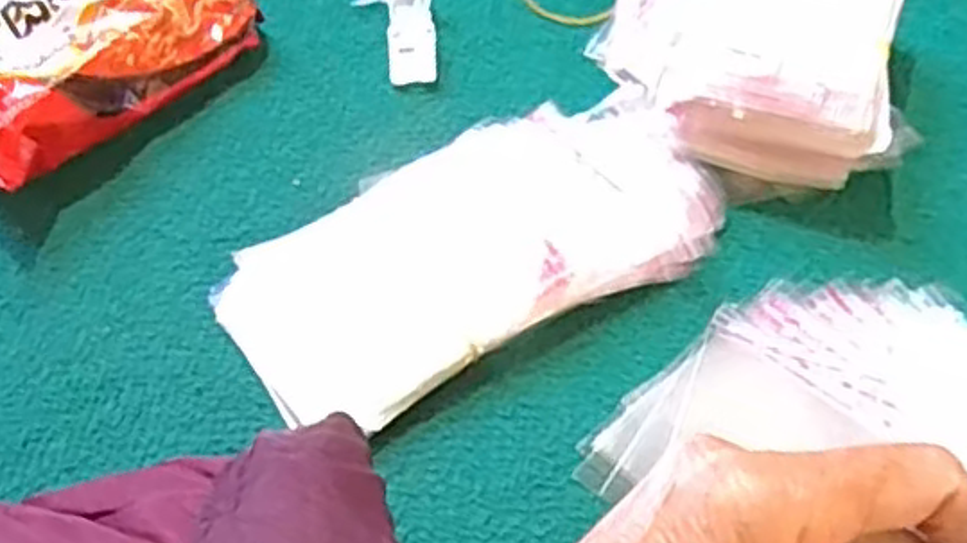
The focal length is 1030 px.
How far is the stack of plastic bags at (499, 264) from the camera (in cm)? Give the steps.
Edges: (252, 372), (682, 154)
True span: about 17.6 cm
Span in pixels = sqrt((682 - 252)^2 + (372 - 154)^2) = 482 px
Distance from the camera = focal length * true span / span in pixels = 1030 * 17.6 / 482 = 37.6 cm
